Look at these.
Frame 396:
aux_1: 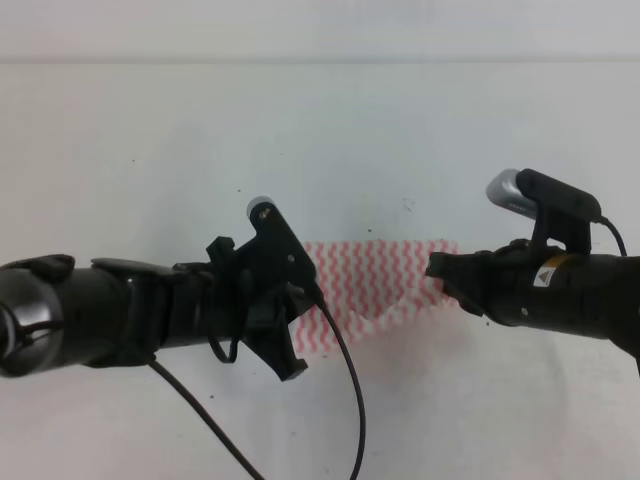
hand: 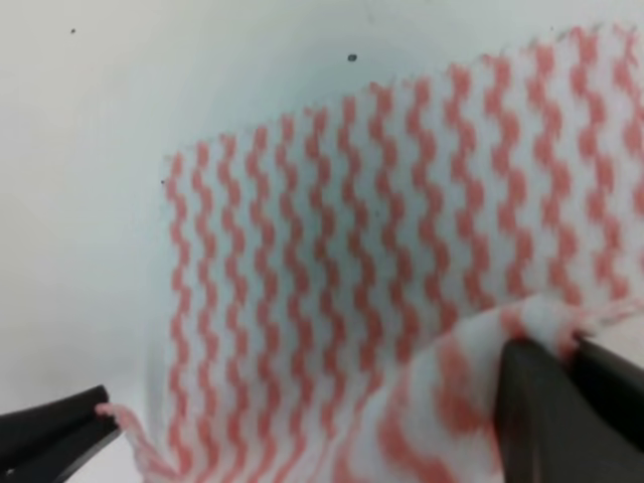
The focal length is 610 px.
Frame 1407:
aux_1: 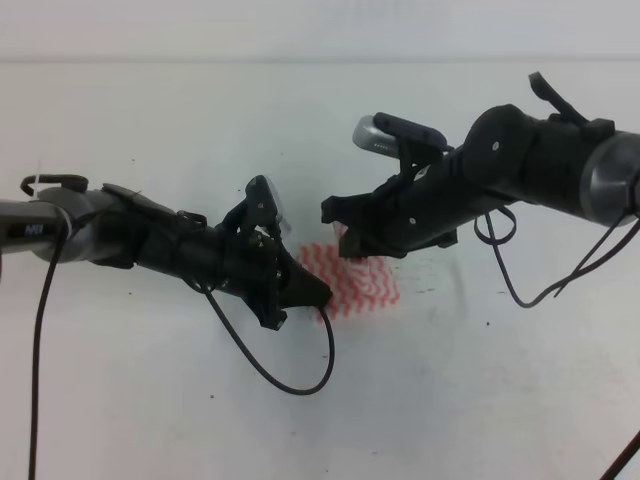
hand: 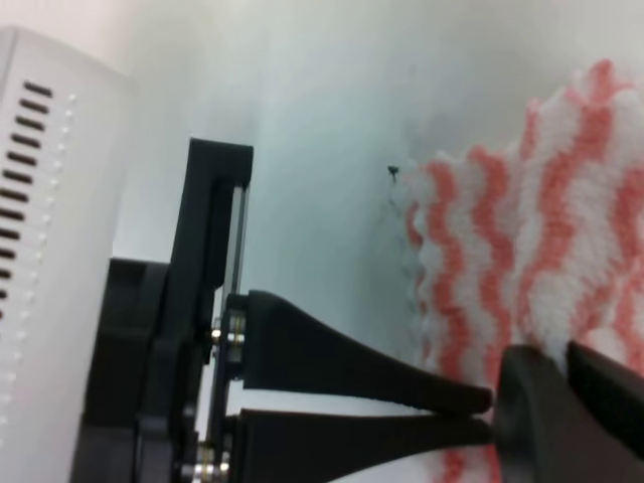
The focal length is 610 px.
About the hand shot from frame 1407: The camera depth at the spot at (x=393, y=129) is 7.9 inches.
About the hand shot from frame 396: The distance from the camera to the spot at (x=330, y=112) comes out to 9.8 inches.
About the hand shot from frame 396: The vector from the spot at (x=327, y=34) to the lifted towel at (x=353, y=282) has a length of 4.2 inches.
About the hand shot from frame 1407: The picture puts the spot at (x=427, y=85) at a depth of 7.7 inches.
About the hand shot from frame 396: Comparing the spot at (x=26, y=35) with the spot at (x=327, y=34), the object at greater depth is the spot at (x=26, y=35).
